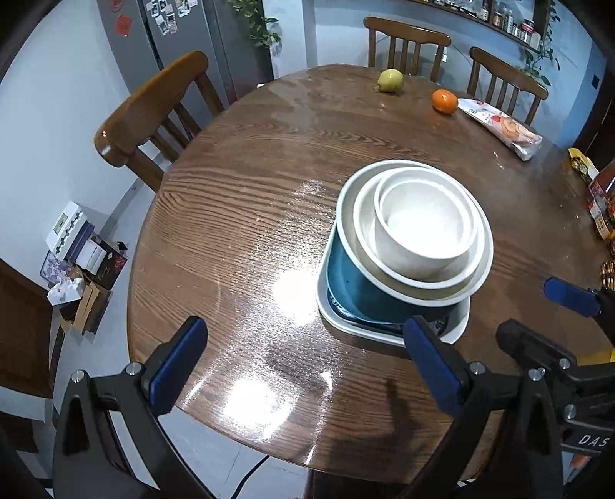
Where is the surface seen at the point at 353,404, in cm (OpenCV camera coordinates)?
(3.8, 13.3, 17.0)

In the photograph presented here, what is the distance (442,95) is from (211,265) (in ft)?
1.699

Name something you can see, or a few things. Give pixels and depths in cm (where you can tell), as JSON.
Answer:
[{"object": "pear", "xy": [390, 80], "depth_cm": 38.4}, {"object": "snack bag", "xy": [504, 128]}, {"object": "wider white bowl", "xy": [365, 234], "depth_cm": 17.2}, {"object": "small white bowl", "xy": [423, 230], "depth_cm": 18.0}, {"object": "round wooden table", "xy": [246, 200], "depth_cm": 28.1}]

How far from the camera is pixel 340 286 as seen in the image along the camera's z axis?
0.193 metres

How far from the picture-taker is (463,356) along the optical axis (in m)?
0.178

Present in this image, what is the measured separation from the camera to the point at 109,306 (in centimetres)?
100.5

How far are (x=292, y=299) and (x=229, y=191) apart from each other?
0.555 feet

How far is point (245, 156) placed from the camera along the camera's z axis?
0.325 m

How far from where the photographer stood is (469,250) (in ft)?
0.515

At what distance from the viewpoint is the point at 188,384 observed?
18.1 centimetres

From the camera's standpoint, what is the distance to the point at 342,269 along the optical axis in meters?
0.195

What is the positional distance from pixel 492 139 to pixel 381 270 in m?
0.461

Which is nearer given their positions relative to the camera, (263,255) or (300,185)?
(263,255)

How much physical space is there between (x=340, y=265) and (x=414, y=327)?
0.106m

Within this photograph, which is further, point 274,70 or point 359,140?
point 274,70

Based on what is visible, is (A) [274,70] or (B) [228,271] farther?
(A) [274,70]

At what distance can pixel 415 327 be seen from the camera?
9.5 cm

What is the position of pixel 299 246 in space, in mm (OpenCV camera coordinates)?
(-10, -5, 246)
